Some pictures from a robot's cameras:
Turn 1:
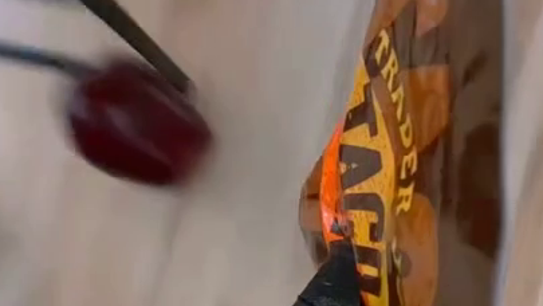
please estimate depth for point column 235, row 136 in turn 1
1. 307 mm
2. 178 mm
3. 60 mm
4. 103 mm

1

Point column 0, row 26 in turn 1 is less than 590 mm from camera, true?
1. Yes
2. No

1

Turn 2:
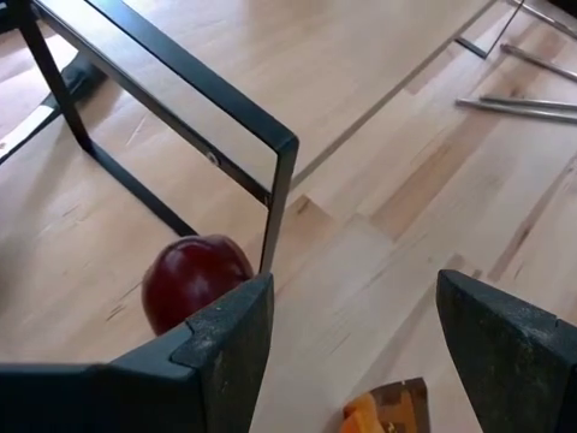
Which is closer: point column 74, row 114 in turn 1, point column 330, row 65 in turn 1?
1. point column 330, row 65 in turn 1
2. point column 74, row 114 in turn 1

2

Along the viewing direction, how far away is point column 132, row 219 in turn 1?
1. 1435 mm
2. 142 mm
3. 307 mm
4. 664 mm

3

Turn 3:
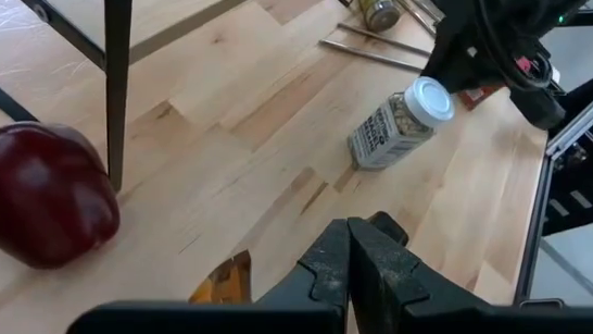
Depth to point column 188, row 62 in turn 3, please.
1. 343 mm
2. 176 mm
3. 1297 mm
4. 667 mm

1

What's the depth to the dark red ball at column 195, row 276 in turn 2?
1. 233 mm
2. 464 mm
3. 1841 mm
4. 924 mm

1

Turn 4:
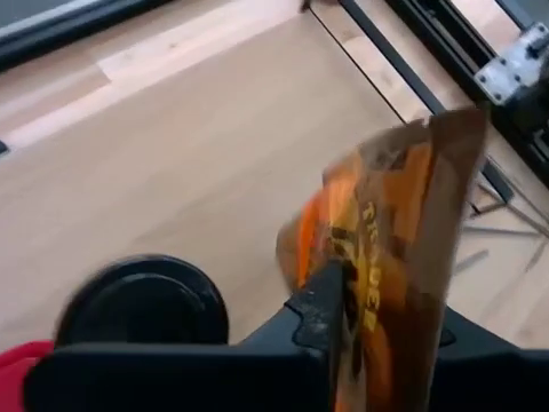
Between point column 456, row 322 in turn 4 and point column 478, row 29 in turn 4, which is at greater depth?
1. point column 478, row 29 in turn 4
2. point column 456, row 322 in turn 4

1

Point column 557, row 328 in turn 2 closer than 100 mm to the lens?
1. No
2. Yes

2

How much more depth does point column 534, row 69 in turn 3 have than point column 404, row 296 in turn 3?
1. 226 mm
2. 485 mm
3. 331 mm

1

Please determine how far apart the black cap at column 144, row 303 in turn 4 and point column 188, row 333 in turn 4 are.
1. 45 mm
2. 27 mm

2

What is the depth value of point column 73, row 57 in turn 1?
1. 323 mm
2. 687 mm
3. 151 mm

1

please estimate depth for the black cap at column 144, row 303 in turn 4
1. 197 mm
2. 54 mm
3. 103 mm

1

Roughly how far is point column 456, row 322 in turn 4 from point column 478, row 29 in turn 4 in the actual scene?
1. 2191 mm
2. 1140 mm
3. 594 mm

3

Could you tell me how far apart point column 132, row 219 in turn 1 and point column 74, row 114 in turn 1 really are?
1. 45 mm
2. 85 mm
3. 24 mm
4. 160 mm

2

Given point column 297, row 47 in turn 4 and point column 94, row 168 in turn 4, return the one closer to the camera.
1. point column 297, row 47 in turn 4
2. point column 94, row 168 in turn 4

2

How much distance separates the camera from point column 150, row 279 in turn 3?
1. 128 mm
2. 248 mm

2

